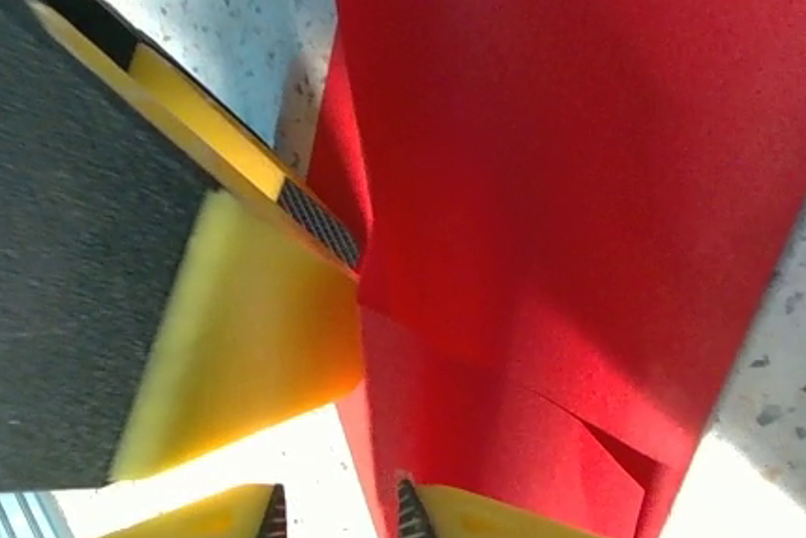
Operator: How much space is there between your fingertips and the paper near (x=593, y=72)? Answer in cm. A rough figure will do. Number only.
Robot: 7
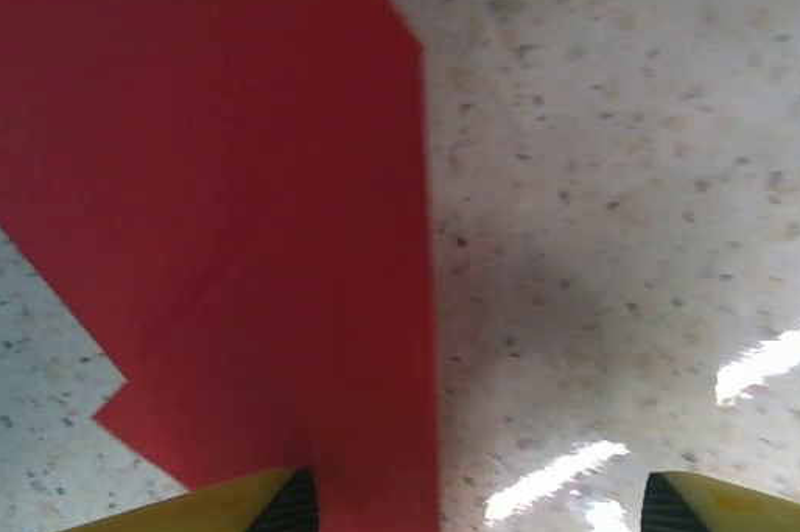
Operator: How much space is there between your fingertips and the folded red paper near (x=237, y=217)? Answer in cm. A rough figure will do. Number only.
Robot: 8
